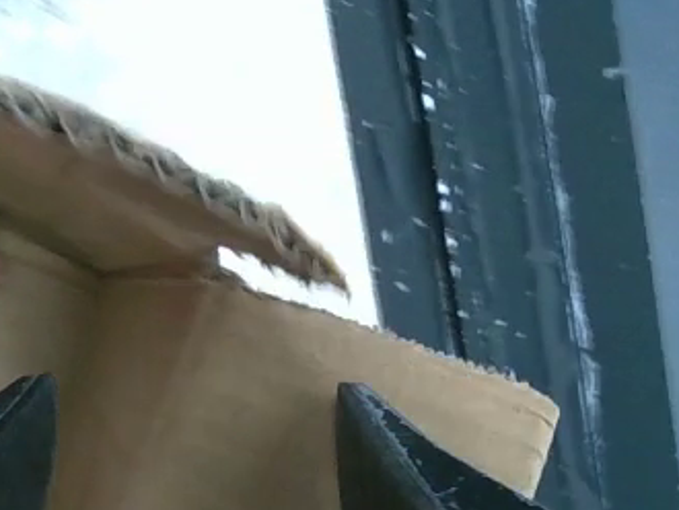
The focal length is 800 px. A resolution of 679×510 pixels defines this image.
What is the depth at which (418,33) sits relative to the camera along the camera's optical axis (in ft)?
1.286

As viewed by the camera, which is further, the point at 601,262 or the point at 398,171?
the point at 601,262

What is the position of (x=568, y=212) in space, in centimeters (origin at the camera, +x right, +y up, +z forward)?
(11.3, 2.1, 41.8)

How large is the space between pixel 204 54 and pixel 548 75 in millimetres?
174

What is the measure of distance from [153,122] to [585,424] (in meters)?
0.261

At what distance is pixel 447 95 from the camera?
0.397 metres

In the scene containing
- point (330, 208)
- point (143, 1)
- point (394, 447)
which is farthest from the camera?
point (330, 208)

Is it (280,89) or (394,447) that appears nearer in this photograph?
(394,447)

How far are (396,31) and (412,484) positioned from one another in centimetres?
32.4

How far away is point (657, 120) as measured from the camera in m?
0.440

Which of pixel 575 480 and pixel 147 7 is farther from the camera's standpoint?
pixel 575 480

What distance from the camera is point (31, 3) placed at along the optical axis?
0.325 metres

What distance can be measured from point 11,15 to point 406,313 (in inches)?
8.77

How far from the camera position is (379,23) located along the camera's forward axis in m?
0.387

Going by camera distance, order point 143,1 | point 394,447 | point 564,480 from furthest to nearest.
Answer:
point 564,480 > point 143,1 > point 394,447

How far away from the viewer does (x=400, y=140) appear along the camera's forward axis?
0.391m

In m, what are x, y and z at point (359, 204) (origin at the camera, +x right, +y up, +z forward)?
(0.008, 0.024, 0.382)

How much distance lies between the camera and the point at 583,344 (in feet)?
1.379

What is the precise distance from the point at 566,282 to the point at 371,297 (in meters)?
0.104

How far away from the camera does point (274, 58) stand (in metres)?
0.367

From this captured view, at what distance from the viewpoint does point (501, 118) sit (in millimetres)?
406

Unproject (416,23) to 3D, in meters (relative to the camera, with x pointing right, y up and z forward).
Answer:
(0.036, 0.111, 0.392)

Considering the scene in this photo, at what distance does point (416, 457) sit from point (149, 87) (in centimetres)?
27.5
